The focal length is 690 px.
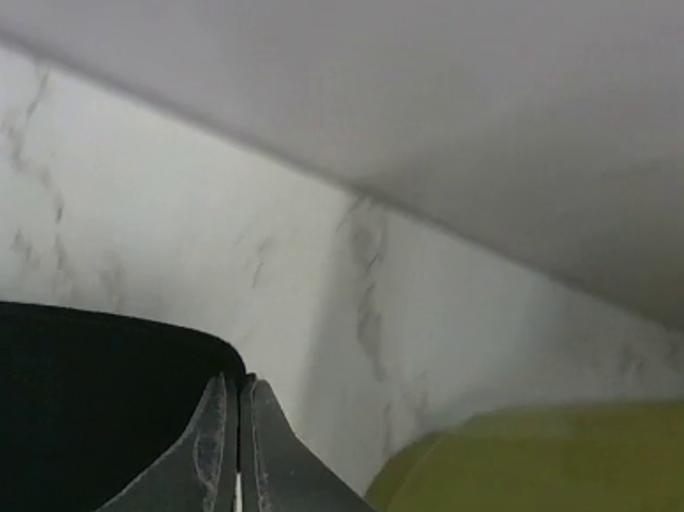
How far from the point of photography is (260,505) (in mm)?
79

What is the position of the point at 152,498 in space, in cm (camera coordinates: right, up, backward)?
(-2.3, -2.9, -8.0)

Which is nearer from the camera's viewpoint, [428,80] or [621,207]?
[428,80]

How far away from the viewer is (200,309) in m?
0.227

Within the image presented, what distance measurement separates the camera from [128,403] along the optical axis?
0.682 ft

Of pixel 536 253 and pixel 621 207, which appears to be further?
pixel 536 253

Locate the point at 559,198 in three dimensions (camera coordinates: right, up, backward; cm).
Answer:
(7.3, 1.9, -24.7)

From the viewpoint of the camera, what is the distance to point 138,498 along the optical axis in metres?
0.080

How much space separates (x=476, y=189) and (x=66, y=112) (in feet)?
0.463

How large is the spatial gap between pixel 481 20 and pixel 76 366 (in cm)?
14.8

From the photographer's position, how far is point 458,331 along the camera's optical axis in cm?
28.4

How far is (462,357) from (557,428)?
7.9 cm

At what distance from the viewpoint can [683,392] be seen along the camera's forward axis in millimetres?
352

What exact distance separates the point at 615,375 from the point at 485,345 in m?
0.078

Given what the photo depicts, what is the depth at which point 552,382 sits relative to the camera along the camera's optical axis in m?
0.307

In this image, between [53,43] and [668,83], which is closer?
[668,83]

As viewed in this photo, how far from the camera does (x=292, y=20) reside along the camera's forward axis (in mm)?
181

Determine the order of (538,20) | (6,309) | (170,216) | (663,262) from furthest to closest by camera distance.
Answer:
(663,262) → (170,216) → (6,309) → (538,20)

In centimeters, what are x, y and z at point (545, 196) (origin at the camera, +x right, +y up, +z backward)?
(6.8, 2.0, -24.7)

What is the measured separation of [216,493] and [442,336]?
203 millimetres

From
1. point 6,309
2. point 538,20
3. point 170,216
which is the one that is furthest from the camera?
point 170,216

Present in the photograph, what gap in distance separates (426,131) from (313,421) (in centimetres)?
10.5

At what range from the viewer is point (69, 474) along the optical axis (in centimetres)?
19.7
